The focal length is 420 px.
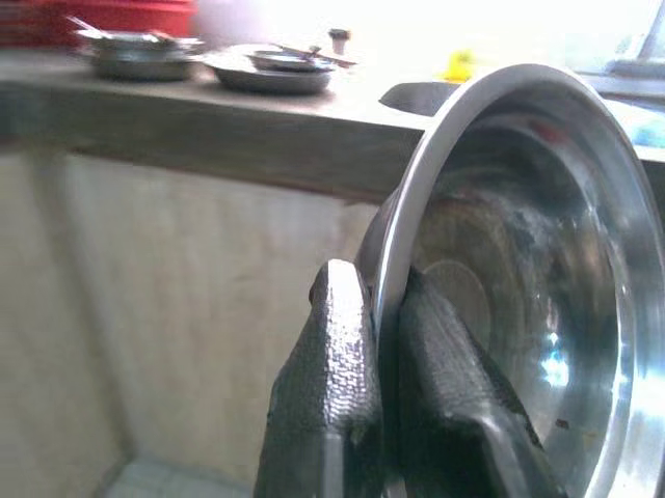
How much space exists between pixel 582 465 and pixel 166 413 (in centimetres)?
81.7

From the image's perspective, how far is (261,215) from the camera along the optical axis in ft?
1.746

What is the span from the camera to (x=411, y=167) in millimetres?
85

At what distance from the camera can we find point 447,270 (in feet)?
0.504

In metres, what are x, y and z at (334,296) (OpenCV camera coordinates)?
(0.000, 0.009, 0.075)

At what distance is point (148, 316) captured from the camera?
0.681 meters

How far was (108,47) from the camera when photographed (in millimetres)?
523

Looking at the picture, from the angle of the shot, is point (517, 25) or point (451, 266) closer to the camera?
point (451, 266)

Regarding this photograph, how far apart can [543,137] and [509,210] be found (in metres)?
0.030

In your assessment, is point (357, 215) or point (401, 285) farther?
point (357, 215)

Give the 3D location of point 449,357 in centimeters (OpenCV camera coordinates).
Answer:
(1.8, 1.7, 6.5)

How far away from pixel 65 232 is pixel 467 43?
82.0 cm

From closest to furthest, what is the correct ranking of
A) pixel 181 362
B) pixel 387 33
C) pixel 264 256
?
pixel 264 256
pixel 181 362
pixel 387 33

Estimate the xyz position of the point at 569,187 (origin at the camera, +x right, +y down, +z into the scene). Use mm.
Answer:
(90, -22, 160)

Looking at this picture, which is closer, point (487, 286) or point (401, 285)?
point (401, 285)

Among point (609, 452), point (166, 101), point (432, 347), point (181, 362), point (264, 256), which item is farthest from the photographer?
point (181, 362)

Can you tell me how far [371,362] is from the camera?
0.209ft

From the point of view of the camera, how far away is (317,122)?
0.442 meters

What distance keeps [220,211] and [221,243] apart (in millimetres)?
49

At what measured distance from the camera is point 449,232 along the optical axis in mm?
152

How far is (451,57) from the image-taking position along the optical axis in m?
0.826

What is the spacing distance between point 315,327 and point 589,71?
0.906 meters
